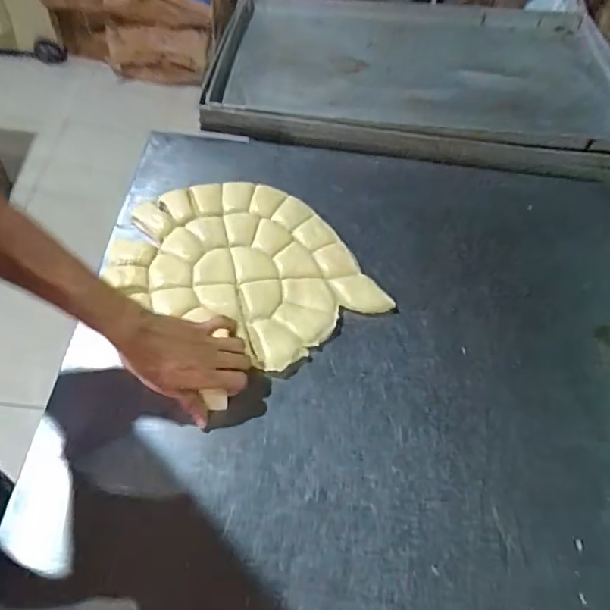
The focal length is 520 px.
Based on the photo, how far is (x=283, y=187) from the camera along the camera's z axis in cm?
74.8

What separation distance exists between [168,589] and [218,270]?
35.2 centimetres

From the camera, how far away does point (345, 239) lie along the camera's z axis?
0.71m

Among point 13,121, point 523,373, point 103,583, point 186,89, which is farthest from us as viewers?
point 186,89

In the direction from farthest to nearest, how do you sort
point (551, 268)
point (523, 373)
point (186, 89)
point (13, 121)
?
point (186, 89), point (13, 121), point (551, 268), point (523, 373)

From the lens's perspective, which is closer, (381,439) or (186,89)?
(381,439)

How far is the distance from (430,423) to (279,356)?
0.19m

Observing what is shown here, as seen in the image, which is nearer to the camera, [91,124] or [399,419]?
[399,419]

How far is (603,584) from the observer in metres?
0.52

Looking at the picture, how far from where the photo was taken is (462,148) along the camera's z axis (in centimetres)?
81.5

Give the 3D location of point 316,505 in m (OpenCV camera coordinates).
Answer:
(0.010, 0.203, 0.539)

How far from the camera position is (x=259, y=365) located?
1.972 feet

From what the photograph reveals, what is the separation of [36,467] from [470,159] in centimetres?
73.3

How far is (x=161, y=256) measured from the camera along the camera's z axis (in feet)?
2.14

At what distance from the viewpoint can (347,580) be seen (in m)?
0.51

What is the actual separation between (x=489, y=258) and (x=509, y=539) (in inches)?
14.45

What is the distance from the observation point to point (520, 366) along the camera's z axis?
65.0cm

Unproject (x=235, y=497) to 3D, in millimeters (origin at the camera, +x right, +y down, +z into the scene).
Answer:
(-72, 195, 532)

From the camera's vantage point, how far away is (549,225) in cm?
77.8

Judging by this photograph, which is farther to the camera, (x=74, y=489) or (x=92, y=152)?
(x=92, y=152)

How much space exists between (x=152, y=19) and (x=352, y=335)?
178.5 cm

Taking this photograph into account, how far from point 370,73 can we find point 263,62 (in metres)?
0.19

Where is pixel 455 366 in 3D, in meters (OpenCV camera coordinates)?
(0.180, 0.073, 0.643)
